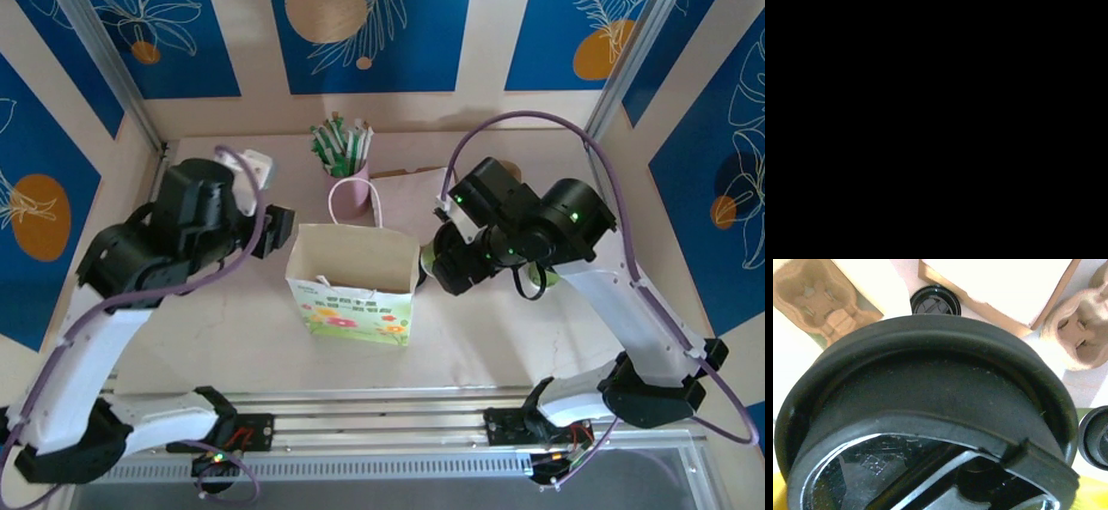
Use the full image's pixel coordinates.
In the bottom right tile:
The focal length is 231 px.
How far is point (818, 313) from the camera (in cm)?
37.8
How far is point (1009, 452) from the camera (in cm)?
5.2
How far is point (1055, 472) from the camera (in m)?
0.053
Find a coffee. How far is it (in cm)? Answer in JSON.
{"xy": [926, 370], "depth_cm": 5.9}
